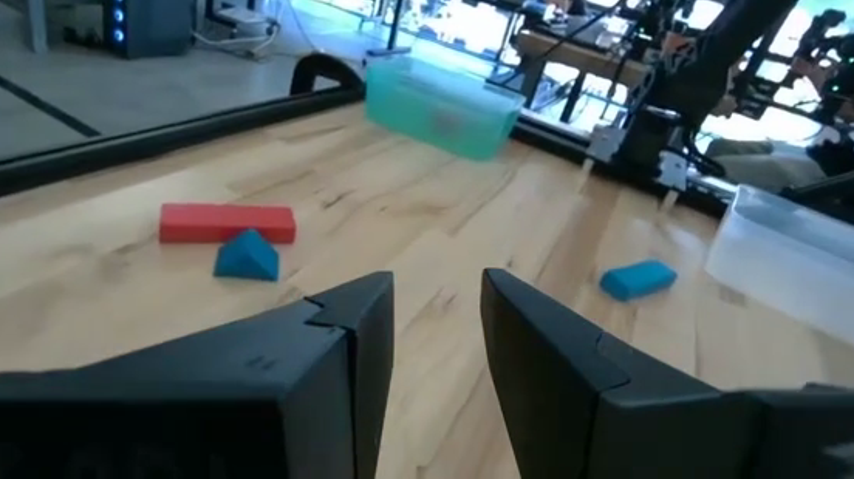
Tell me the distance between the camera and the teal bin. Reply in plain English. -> Roughly 58.7 centimetres from the viewpoint.
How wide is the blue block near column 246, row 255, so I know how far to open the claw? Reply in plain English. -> Approximately 3.8 centimetres.
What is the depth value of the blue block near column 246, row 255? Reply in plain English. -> Somewhere near 32.1 centimetres.
